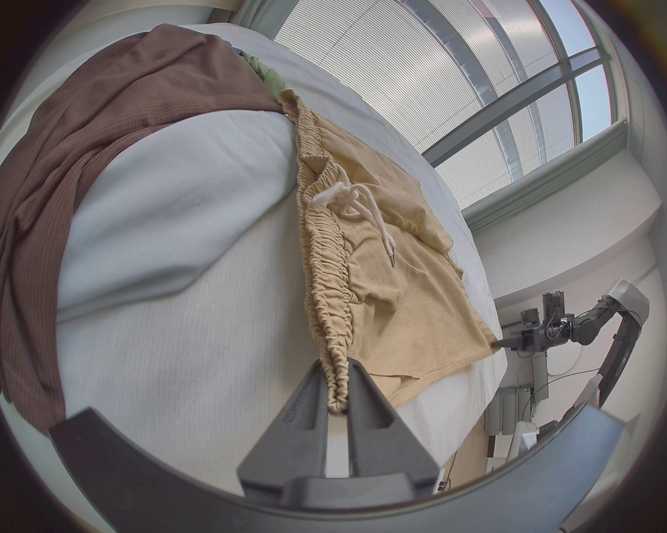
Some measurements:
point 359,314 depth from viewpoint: 10.9 cm
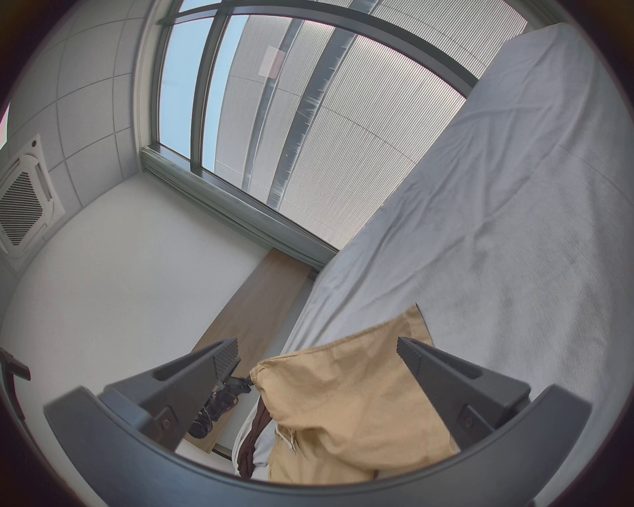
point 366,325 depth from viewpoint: 37.3 cm
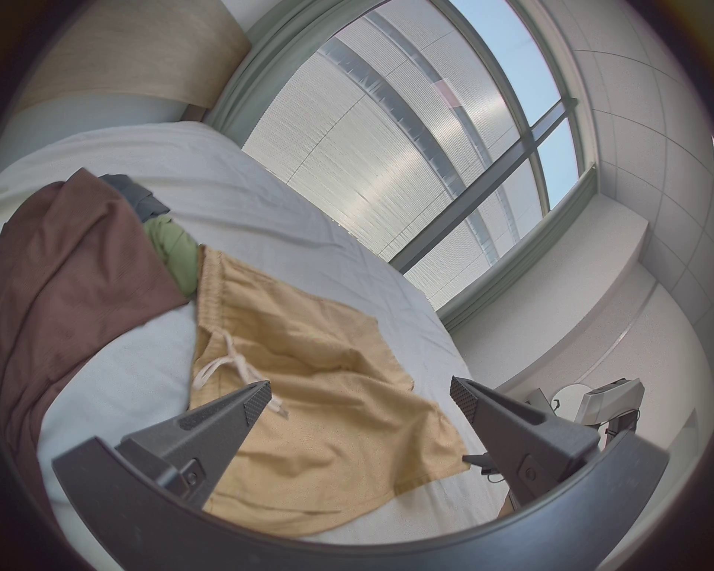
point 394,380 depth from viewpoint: 41.0 cm
